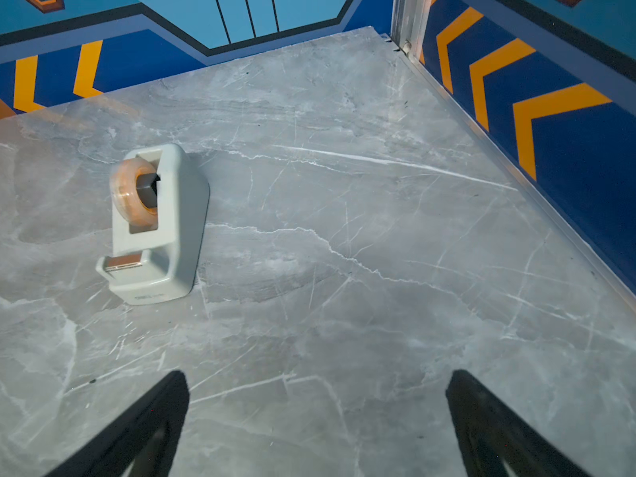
distance camera to the point at column 434, row 247 ... 21.0 cm
the point at column 162, row 348 vs the point at column 538, row 184 closest ... The point at column 162, row 348
lens-to-point at column 127, row 186 distance ... 18.7 cm
sensor-to-point at column 366, row 214 distance ... 23.1 cm
